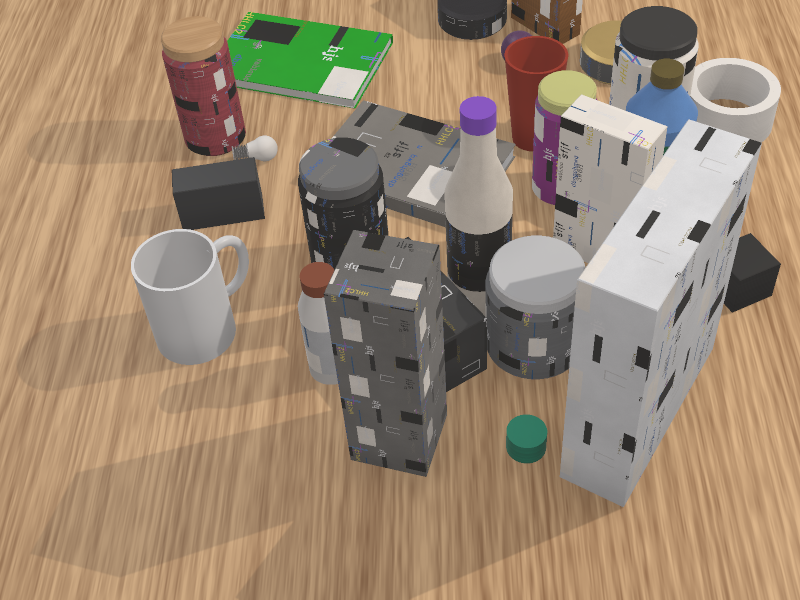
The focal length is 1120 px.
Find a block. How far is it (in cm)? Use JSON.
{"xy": [751, 274], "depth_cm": 102.4}
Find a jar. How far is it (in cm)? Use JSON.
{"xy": [532, 306], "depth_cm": 94.0}
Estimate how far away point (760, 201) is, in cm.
115.0
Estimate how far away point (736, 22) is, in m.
1.355
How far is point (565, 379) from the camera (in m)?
1.013
